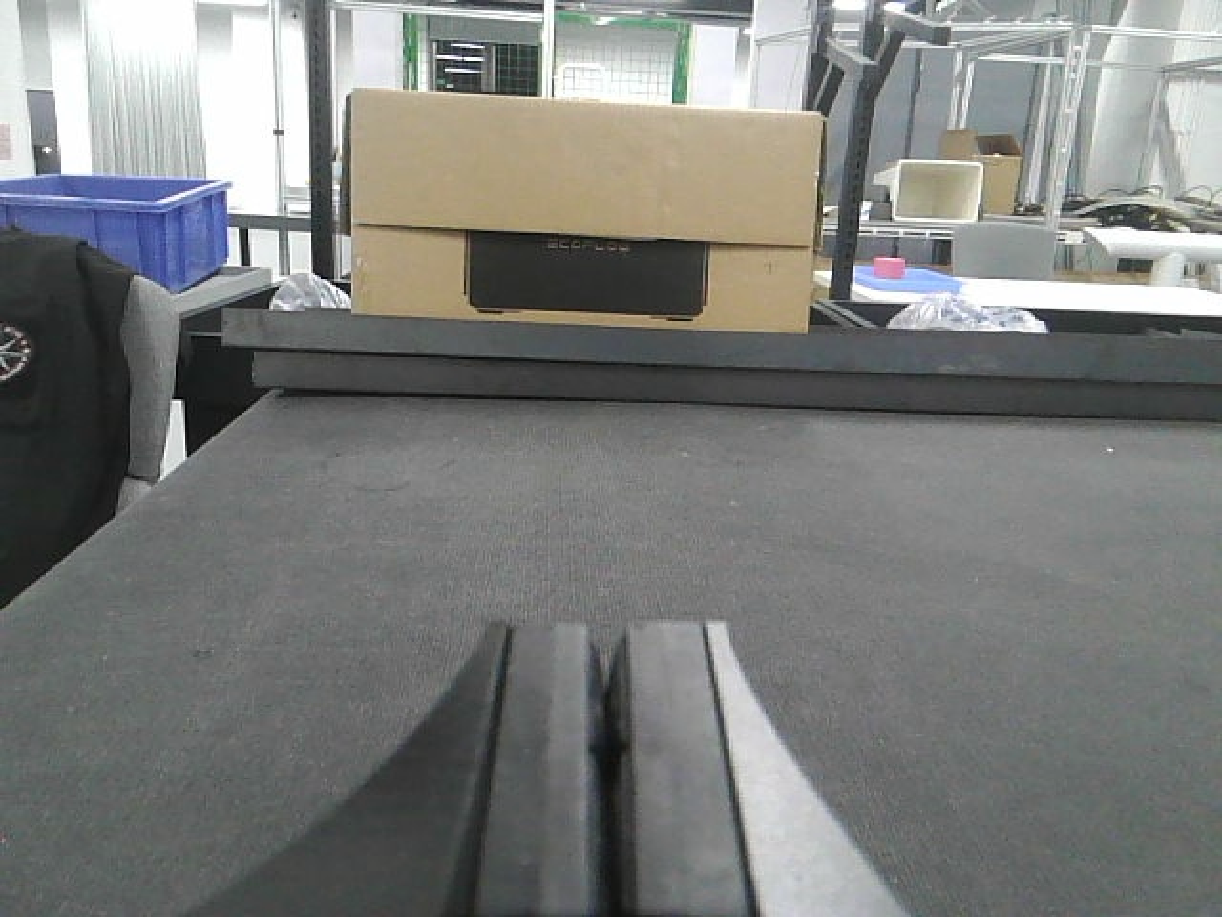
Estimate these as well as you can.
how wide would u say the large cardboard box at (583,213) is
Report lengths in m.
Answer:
0.216 metres
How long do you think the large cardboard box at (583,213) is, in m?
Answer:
0.471 metres
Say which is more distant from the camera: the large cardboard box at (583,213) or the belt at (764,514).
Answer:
the large cardboard box
